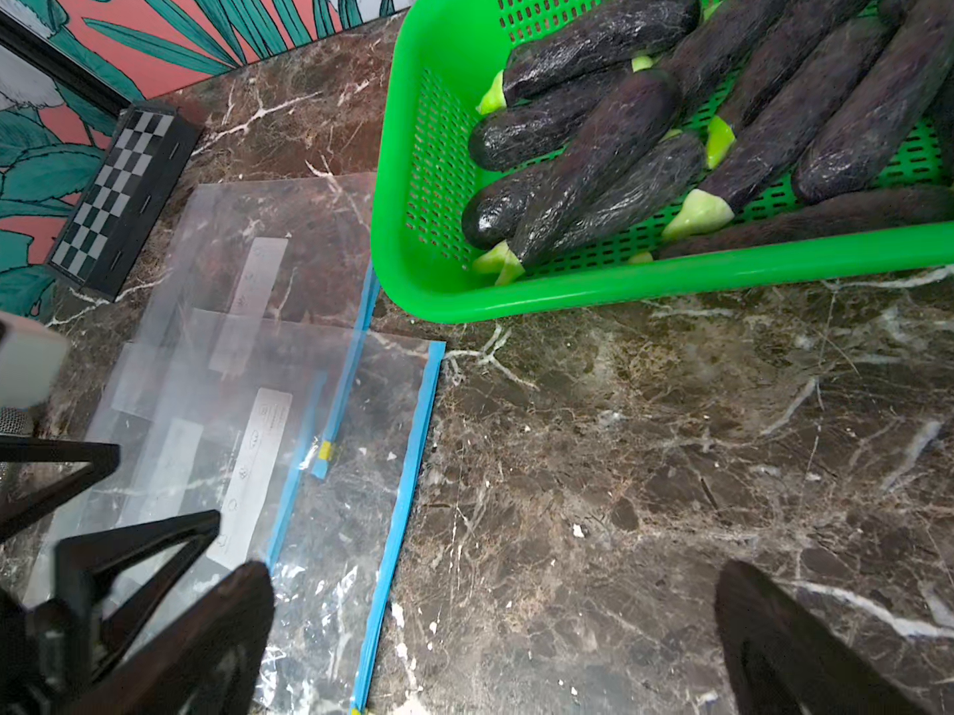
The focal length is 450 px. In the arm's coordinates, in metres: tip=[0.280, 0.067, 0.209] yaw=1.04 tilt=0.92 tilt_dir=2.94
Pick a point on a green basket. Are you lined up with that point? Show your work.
Green basket: pixel (720, 280)
Where the gripper would land if it went straight down: (622, 547)
Offset right in the picture ≈ 0.066 m
Offset up in the picture ≈ 0.105 m
Picture right, in the arm's axes = (cos(yaw), sin(yaw)) = (cos(1.04), sin(1.04)) = (0.506, 0.862)
Picture up, in the arm's axes = (-sin(yaw), cos(yaw)) = (-0.862, 0.506)
Move = offset right · picture right + offset up · picture up = 0.066 · (0.506, 0.862) + 0.105 · (-0.862, 0.506) = (-0.057, 0.110) m
Target = tip + move = (0.280, 0.067) + (-0.057, 0.110) = (0.223, 0.177) m
Length of the move = √((-0.057)² + 0.110²) = 0.124 m
Lined up (within 0.02 m)? 0.124 ≥ 0.02, so no
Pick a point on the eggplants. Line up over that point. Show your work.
Eggplants: pixel (790, 117)
Where the gripper would land if it went straight down: (622, 547)
Offset right in the picture ≈ 0.125 m
Offset up in the picture ≈ 0.218 m
Picture right, in the arm's axes = (cos(yaw), sin(yaw)) = (cos(1.04), sin(1.04)) = (0.506, 0.862)
Picture up, in the arm's axes = (-sin(yaw), cos(yaw)) = (-0.862, 0.506)
Move = offset right · picture right + offset up · picture up = 0.125 · (0.506, 0.862) + 0.218 · (-0.862, 0.506) = (-0.125, 0.218) m
Target = tip + move = (0.280, 0.067) + (-0.125, 0.218) = (0.155, 0.285) m
Length of the move = √((-0.125)² + 0.218²) = 0.251 m
Lined up to begin with (within 0.02 m)? 0.251 ≥ 0.02, so no
